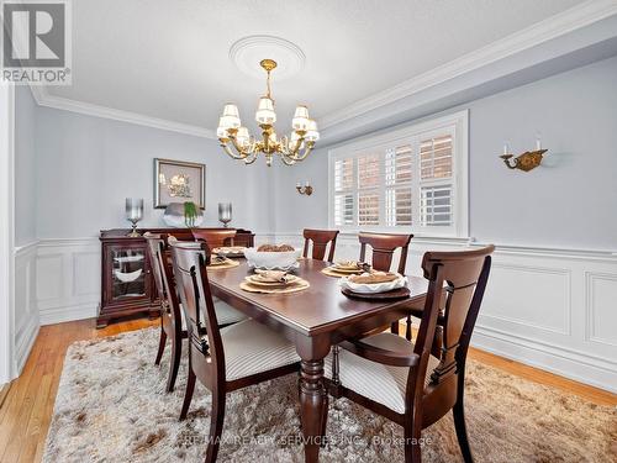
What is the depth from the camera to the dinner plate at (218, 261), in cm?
228.3
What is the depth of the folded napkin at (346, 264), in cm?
206.2
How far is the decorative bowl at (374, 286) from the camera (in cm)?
136.3
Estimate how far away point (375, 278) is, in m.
1.438
